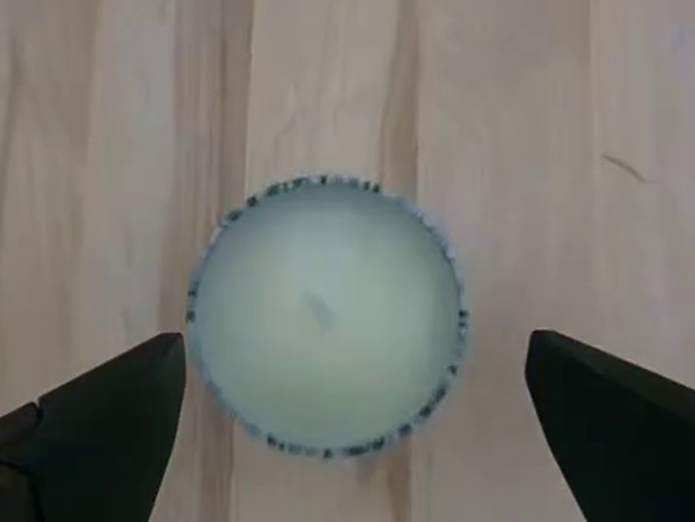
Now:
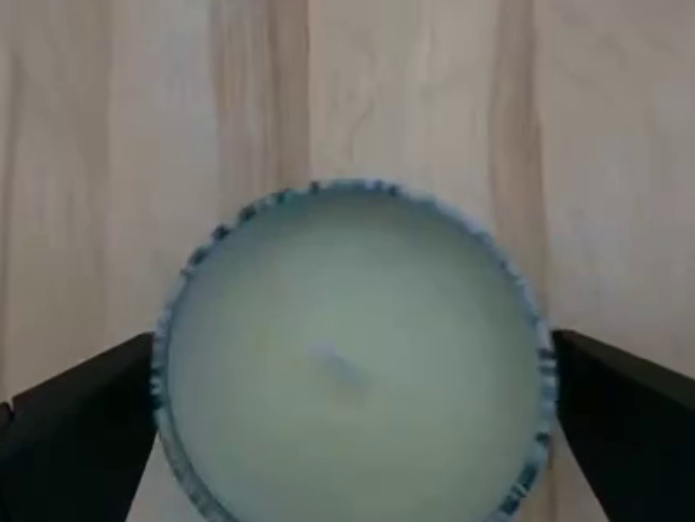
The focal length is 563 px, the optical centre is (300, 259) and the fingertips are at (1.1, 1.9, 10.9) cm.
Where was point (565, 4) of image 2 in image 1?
[443, 51]
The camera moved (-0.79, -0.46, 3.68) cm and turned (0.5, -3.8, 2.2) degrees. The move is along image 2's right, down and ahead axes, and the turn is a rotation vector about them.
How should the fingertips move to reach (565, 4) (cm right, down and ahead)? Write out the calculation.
Match in image 1: (443, 51)
Lens distortion: small
With the camera's turn undone = (443, 51) rotated by (-0.5, 3.8, -2.2) degrees = (475, 47)
Disparity in x = 475 - 565 = -90 px
Pixels from centre = 475 - 300 = 175 px
Depth = (focal length · move right - pixels from centre · move ahead) / disparity = (563 · (-0.79) - 175 · 3.68) / (-90) = (-444.77 - 644) / (-90) = -1088.77 / (-90) = 12.1 cm
Right of the camera = (x - centre x) · depth / focal length = (565 - 300) · 12.1 / 563 = 5.7 cm
Down from the camera = (y - centre y) · depth / focal length = (4 - 259) · 12.1 / 563 = -5.5 cm
Offset = (right, down, depth) - fingertips = (5.7, -5.5, 12.1) - (1.1, 1.9, 10.9) = (4.6, -7.4, 1.2) cm
Would closing now pinch that exact spot? no
